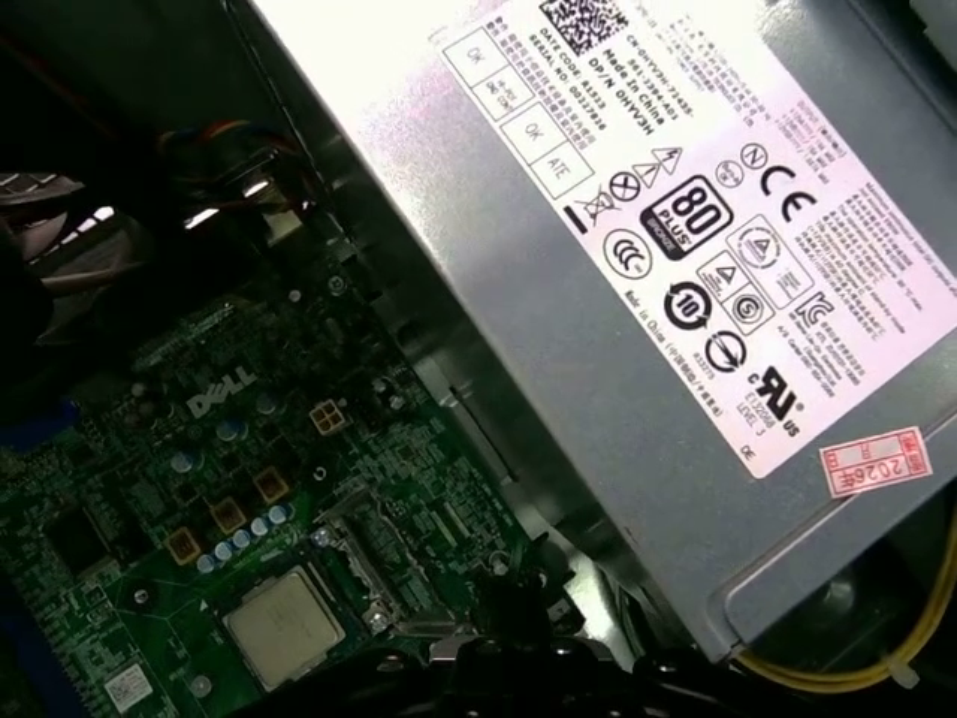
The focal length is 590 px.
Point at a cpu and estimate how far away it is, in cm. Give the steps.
Location: (286, 630)
Edges: (244, 654), (325, 600)
Size in pixels = sqrt((325 - 244)**2 + (654 - 600)**2) = 97 px
True size ~ 3.3 cm
Distance from the camera = focal length * true size / size in pixels = 590 * 3.3 / 97 = 20.1 cm
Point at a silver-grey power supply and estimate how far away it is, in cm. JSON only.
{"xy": [658, 255], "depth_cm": 8.4}
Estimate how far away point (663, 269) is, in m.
0.084
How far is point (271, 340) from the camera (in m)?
0.215
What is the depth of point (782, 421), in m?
0.082
